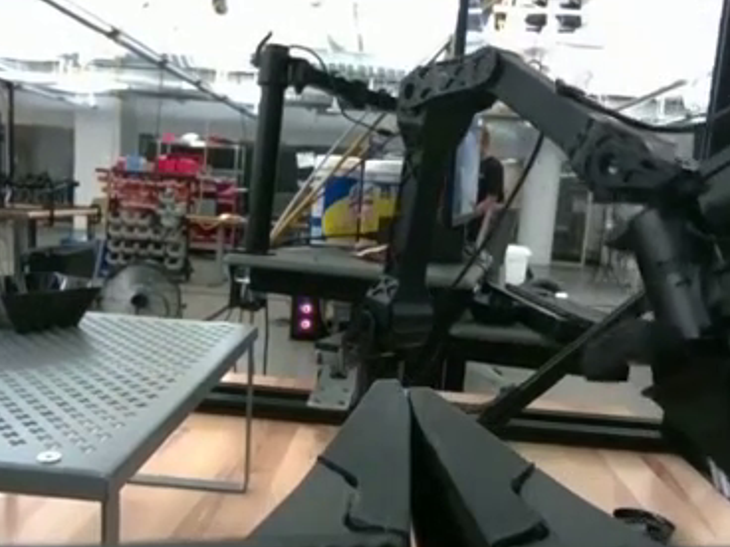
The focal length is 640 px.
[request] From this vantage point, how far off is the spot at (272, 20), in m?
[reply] 4.538 m
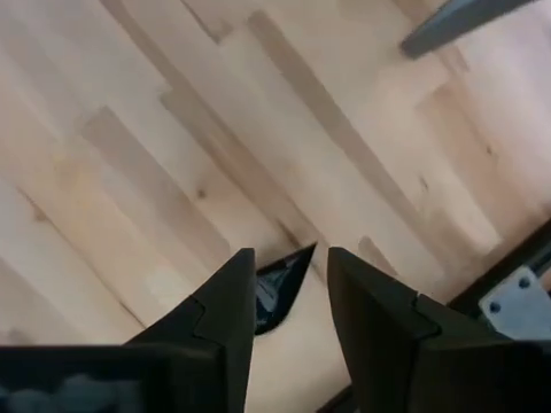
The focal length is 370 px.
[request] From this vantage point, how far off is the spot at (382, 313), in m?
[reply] 0.071 m
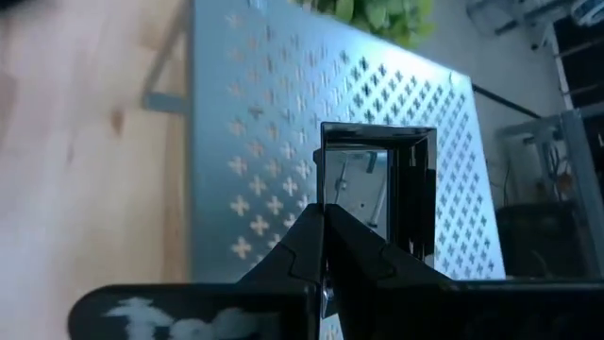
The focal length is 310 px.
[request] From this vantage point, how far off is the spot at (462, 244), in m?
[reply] 0.205 m
